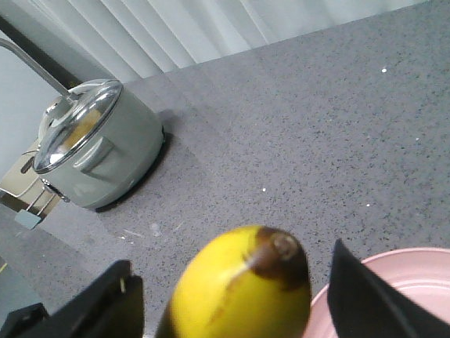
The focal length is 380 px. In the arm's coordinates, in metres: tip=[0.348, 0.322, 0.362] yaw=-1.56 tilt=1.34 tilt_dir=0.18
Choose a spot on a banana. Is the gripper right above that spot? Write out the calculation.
Banana: at (235, 317)
Spot straight below the gripper: (235, 285)
Error right in the picture: about 0.007 m
Error up in the picture: about -0.018 m
Picture right, in the arm's axes = (cos(yaw), sin(yaw)) = (cos(-1.56), sin(-1.56)) = (0.011, -1.000)
Picture up, in the arm's axes = (-sin(yaw), cos(yaw)) = (1.000, 0.011)
Move = error right * picture right + error up * picture up = 0.007 * (0.011, -1.000) + (-0.018) * (1.000, 0.011) = (-0.018, -0.007) m
Target = tip + move = (0.348, 0.322) + (-0.018, -0.007) = (0.330, 0.315) m
Length of the move = sqrt((-0.018)^2 + (-0.007)^2) = 0.019 m
Lined up (within 0.02 m)? 0.019 < 0.02, so yes
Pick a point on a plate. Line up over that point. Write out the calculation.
Plate: at (439, 278)
Spot straight below the gripper: (235, 285)
Error right in the picture: about 0.041 m
Error up in the picture: about 0.122 m
Picture right, in the arm's axes = (cos(yaw), sin(yaw)) = (cos(-1.56), sin(-1.56)) = (0.011, -1.000)
Picture up, in the arm's axes = (-sin(yaw), cos(yaw)) = (1.000, 0.011)
Move = error right * picture right + error up * picture up = 0.041 * (0.011, -1.000) + 0.122 * (1.000, 0.011) = (0.122, -0.040) m
Target = tip + move = (0.348, 0.322) + (0.122, -0.040) = (0.470, 0.282) m
Length of the move = sqrt(0.122^2 + (-0.040)^2) = 0.128 m
Already lined up (within 0.02 m)? 0.128 >= 0.02, so no
